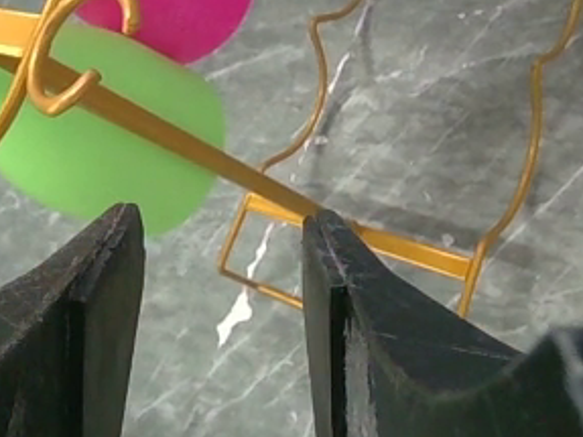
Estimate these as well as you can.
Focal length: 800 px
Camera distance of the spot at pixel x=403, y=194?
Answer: 19.6 inches
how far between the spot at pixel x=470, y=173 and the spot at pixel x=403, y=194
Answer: 1.7 inches
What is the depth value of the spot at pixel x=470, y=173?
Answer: 18.9 inches
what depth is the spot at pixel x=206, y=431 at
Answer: 20.8 inches
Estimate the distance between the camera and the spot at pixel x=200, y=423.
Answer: 20.9 inches
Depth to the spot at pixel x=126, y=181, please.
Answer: 13.1 inches
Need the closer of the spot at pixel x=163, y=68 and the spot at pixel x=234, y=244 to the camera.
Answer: the spot at pixel x=163, y=68
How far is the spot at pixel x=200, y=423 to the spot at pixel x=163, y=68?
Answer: 11.1 inches
